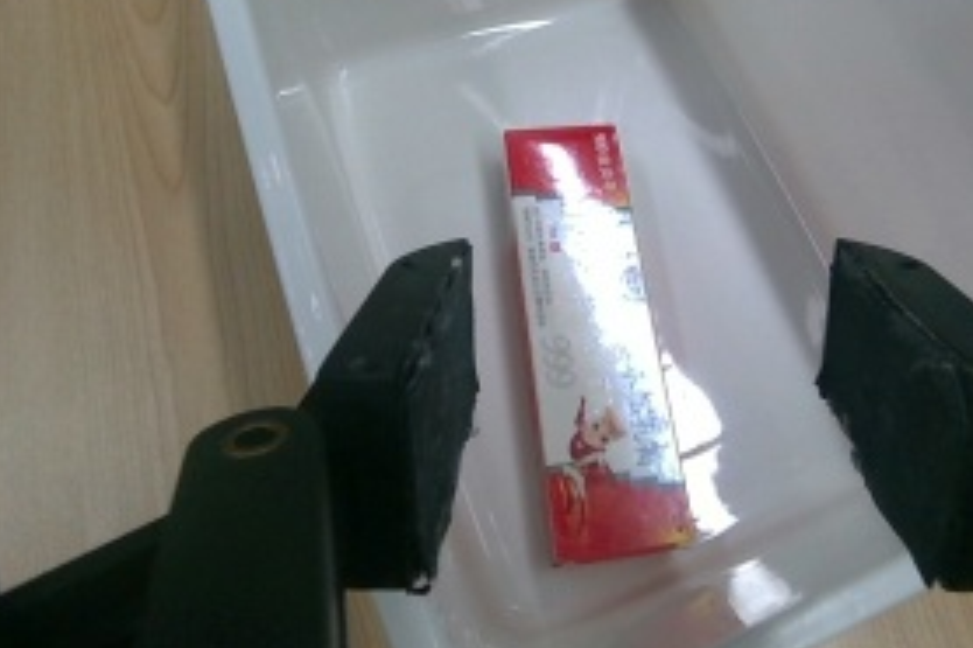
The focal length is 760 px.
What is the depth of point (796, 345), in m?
0.27
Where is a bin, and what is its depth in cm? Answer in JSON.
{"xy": [239, 99], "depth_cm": 14.5}
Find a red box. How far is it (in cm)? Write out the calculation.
Position in the image: (596, 345)
Edges: (572, 127), (625, 554)
Apparent size = √((625 - 572)² + (554 - 127)²) = 430 px
True size ≈ 14.2 cm
Distance from the camera = focal length × true size / apparent size = 760 × 14.2 / 430 = 25.1 cm
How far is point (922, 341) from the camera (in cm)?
7.8
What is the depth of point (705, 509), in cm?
24.6
